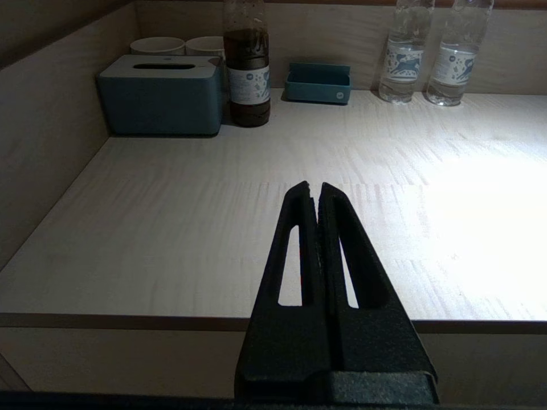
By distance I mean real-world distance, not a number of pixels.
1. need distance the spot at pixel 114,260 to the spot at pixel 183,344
107 millimeters
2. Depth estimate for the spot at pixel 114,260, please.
361 millimeters
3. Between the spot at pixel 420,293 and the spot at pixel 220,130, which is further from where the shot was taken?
the spot at pixel 220,130
